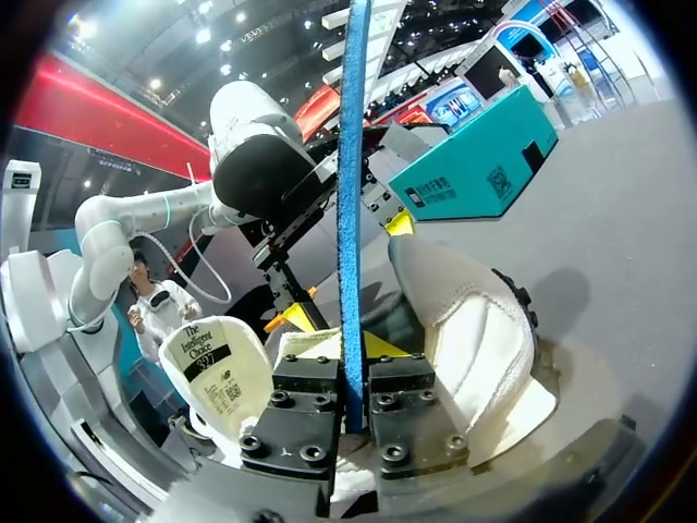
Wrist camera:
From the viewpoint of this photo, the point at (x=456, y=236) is 36.8 centimetres away.
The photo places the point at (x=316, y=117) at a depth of 608.4 centimetres.
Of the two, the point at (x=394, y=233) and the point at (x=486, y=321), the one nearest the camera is the point at (x=486, y=321).
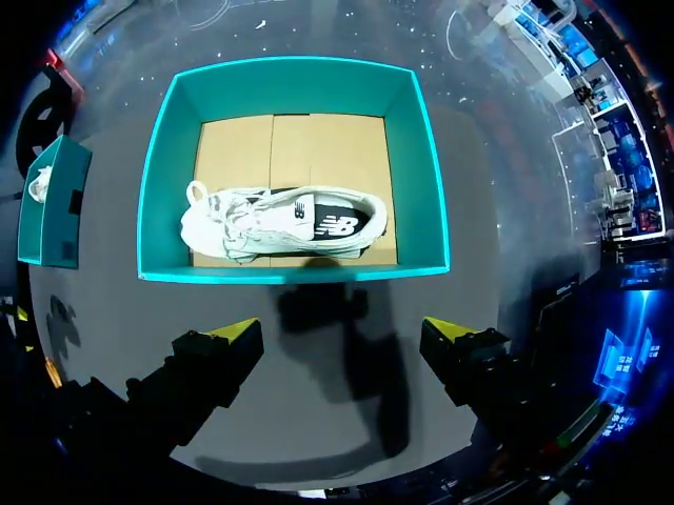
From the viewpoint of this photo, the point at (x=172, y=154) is 24.0 centimetres away.
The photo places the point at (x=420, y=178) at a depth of 28.1 centimetres.
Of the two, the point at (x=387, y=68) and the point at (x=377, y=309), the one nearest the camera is the point at (x=387, y=68).
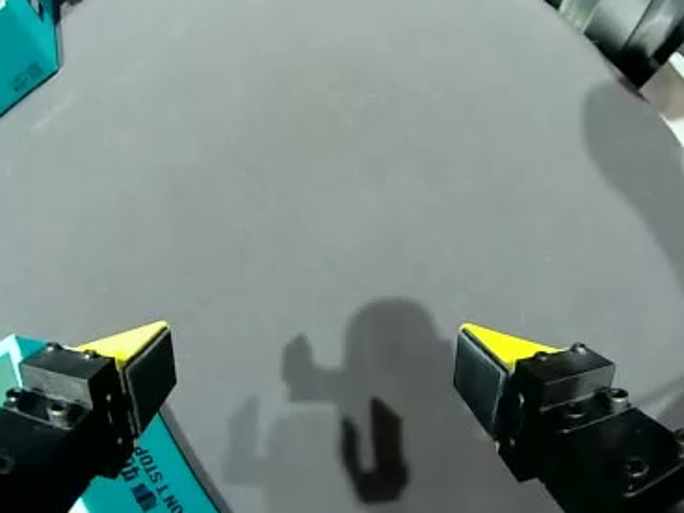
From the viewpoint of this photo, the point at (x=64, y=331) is 30.5 centimetres away.
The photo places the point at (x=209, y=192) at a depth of 33.8 centimetres.
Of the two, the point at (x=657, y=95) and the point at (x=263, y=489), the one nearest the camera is the point at (x=263, y=489).
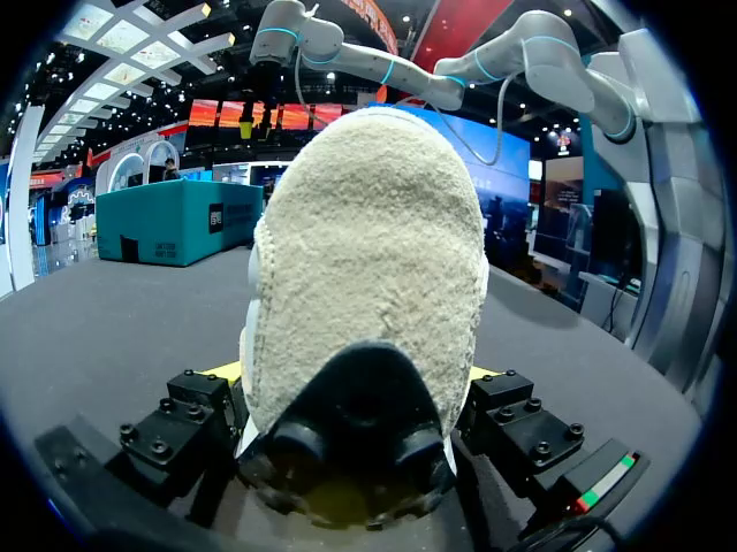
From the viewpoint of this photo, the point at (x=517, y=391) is 6.5 centimetres away.
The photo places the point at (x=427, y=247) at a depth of 5.9 centimetres.
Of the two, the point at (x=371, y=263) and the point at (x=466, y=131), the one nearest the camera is the point at (x=371, y=263).
